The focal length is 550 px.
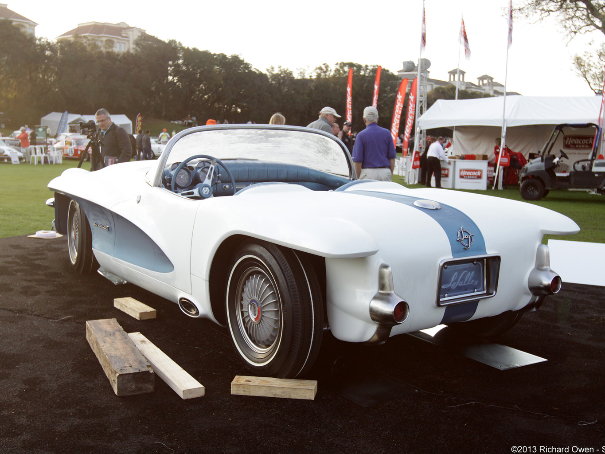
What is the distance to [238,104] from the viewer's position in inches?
2702

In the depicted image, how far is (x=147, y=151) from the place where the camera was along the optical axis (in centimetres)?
2174

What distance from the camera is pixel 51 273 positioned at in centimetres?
531

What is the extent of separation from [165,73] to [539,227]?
67.3 meters

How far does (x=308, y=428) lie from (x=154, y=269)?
1.67 metres

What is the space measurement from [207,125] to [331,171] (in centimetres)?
103

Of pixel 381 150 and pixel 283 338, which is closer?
pixel 283 338

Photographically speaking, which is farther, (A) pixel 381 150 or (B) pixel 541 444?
(A) pixel 381 150

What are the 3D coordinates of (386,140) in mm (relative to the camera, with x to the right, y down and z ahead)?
(1093, -1124, 7136)

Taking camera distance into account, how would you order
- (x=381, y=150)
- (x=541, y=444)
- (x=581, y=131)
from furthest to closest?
(x=581, y=131)
(x=381, y=150)
(x=541, y=444)

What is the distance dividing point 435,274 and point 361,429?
819mm

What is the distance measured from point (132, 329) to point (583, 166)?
13.7 m

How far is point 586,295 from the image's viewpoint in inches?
193

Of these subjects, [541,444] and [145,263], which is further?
[145,263]

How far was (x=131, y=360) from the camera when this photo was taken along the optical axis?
2988 mm

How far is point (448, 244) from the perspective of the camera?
9.12ft

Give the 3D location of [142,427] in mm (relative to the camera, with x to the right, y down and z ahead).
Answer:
(-719, 902, 2505)

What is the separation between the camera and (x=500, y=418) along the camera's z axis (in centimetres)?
260

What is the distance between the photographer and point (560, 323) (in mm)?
4115

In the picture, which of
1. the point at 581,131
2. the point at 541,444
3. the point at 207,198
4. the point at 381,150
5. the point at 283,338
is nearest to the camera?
the point at 541,444

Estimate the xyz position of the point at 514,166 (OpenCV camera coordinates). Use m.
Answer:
(7.25, -2.05, 18.66)

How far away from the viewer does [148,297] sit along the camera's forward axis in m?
4.65

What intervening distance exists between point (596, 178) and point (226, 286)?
13.5m
